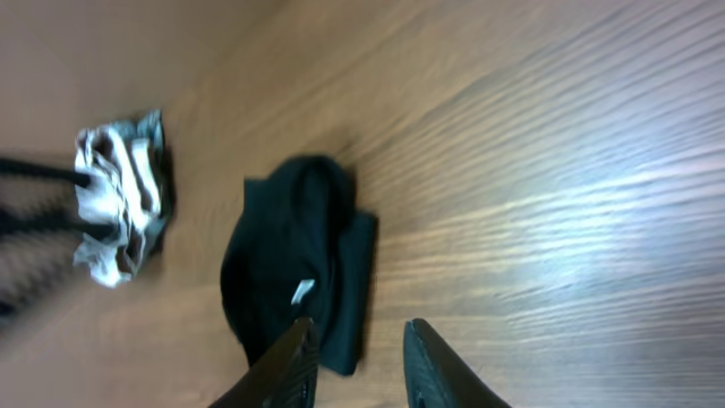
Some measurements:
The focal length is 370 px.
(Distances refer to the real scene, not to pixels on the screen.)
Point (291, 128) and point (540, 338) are 37.6 centimetres apart.
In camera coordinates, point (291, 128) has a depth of 49.7 centimetres.
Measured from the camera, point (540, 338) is 28.9 centimetres away.
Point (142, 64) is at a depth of 59.6 centimetres.
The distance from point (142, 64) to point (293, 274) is 45.7 centimetres.
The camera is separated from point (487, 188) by 32.6 centimetres.
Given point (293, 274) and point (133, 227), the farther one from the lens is point (133, 227).
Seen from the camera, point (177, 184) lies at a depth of 68.4 centimetres.
